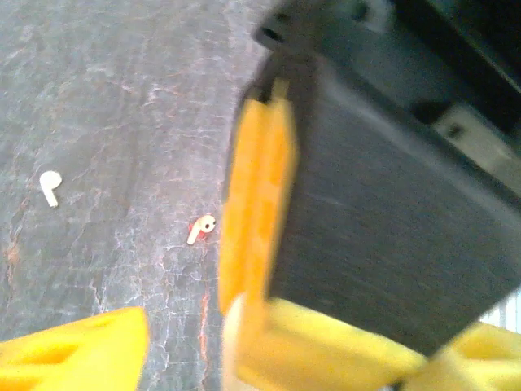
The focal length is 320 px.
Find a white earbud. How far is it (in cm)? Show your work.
Pixel: (51, 187)
Edge pixels: (47, 200), (52, 170)
Span in the image = √((52 - 47)² + (200 - 170)²) = 30 px
Real span ≈ 2.9 cm
Depth = focal length × real span / span in the image = 320 × 2.9 / 30 = 30.9 cm
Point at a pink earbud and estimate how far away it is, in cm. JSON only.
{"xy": [201, 228], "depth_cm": 30.5}
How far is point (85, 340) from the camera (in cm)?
7.1
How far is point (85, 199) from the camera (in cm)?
29.8
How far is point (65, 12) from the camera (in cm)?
37.4
